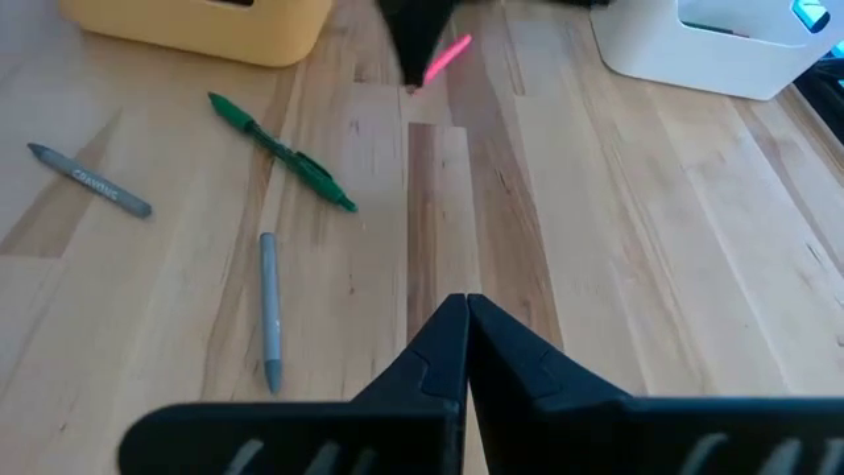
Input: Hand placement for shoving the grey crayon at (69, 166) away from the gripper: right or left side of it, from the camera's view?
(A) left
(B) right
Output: (B)
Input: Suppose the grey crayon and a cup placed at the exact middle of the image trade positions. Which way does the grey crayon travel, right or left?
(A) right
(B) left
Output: (A)
